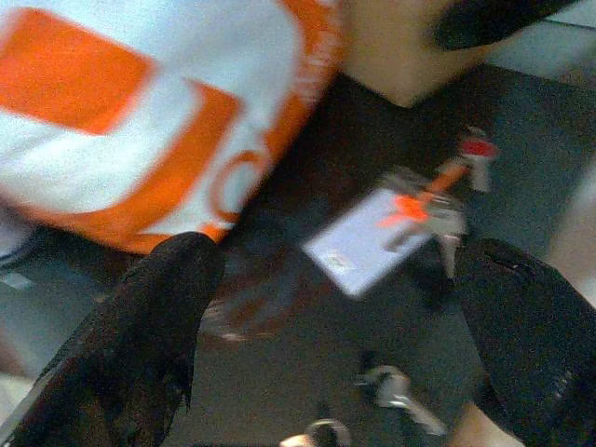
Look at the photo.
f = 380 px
(1) Now determine: the point at (x=273, y=138) or the point at (x=246, y=60), which is farther from the camera?
[A] the point at (x=246, y=60)
[B] the point at (x=273, y=138)
Solution: B
(2) What distance is the point at (x=477, y=136) from the camera at?
[A] 105.6 centimeters
[B] 53.8 centimeters
[C] 14.0 centimeters
[D] 27.4 centimeters
Solution: D
(3) How much distance lies between the card @ (x=368, y=237) and the point at (x=223, y=235), point to point?
[A] 19.2 centimeters
[B] 10.0 centimeters
Solution: B
(4) The point at (x=345, y=389) and the point at (x=223, y=235): which of them is farther from the lens?
[A] the point at (x=223, y=235)
[B] the point at (x=345, y=389)
Solution: A
(5) How far off is the card @ (x=368, y=237) from whoever took this picture?
[A] 75.1 centimeters
[B] 42.6 centimeters
[C] 24.1 centimeters
[D] 13.7 centimeters
Solution: C
